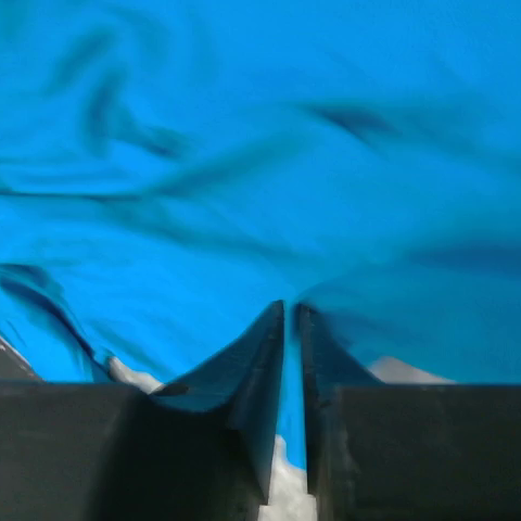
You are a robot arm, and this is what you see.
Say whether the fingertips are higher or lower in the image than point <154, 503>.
higher

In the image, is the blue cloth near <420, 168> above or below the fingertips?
above

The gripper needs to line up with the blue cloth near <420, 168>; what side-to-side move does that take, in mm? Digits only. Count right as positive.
49

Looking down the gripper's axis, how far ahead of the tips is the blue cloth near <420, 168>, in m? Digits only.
0.05

